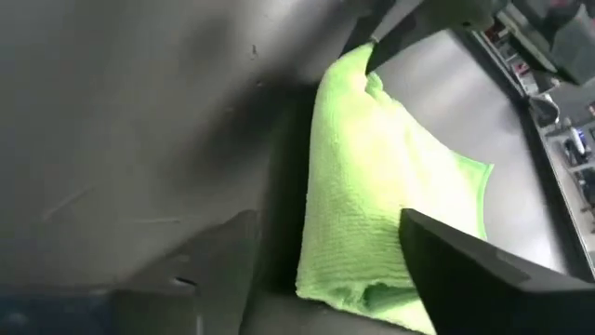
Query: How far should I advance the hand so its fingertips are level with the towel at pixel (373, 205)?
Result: 0.2 inches
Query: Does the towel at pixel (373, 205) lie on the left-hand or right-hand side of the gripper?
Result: right
